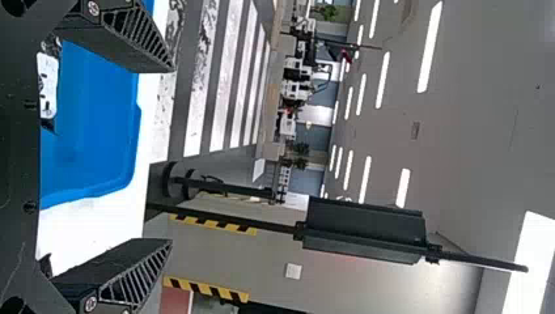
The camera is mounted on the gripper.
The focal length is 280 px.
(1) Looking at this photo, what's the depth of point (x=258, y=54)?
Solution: About 5.24 meters.
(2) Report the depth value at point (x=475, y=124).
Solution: Looks like 2.74 meters.
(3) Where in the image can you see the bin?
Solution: (x=98, y=123)
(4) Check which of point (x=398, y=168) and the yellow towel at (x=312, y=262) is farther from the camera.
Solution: I'd need a view that shows the yellow towel, and this one doesn't.
